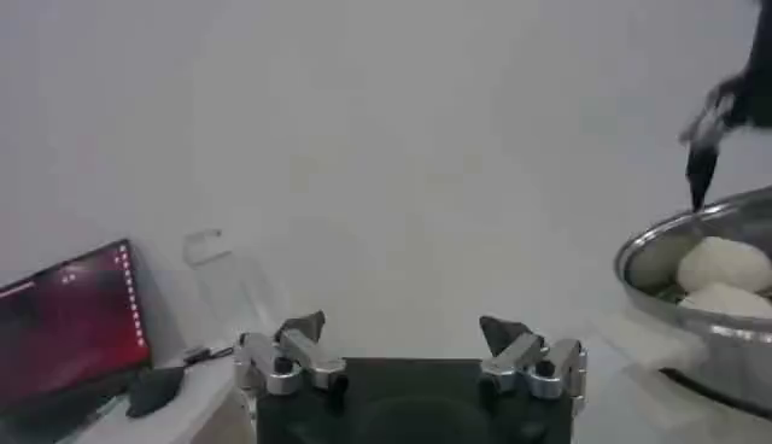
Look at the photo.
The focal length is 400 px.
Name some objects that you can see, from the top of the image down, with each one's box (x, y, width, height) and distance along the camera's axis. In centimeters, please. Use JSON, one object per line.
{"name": "metal steamer pot", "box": [614, 187, 158, 230], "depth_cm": 27.0}
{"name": "clear plastic stand", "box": [183, 229, 99, 112], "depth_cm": 69.2}
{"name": "white steamed bun", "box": [677, 236, 95, 57], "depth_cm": 38.7}
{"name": "computer monitor", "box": [0, 240, 151, 174], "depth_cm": 79.1}
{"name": "white steamed bun", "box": [680, 284, 92, 35], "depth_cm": 32.9}
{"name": "black computer mouse", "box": [127, 367, 58, 52], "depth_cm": 56.5}

